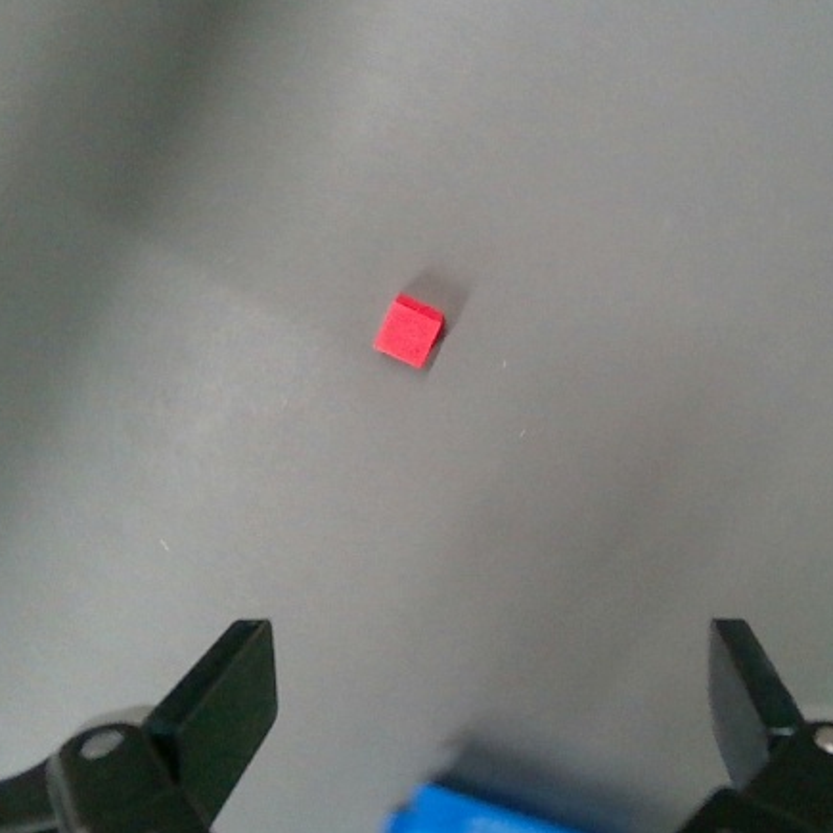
<question>narrower than 6 cm, the red cube seen at [412, 324]?
A. Yes B. No</question>
<answer>A</answer>
<question>Depth reading at the red cube seen at [412, 324]?
A. 51 cm B. 34 cm</question>
<answer>A</answer>
